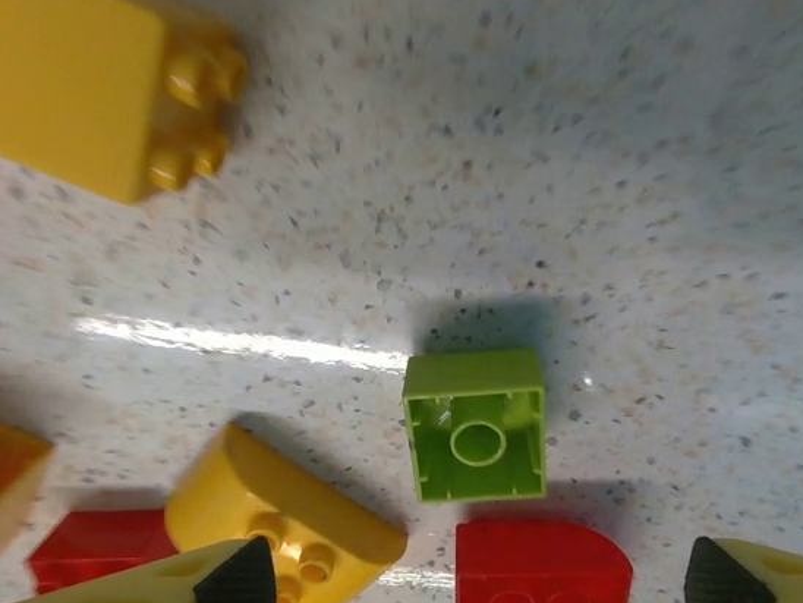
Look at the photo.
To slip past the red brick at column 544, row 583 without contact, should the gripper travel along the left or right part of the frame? left
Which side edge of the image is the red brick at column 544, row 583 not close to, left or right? left
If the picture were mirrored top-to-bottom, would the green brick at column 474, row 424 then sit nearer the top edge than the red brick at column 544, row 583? no
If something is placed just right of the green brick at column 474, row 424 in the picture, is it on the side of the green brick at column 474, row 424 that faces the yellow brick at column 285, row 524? no
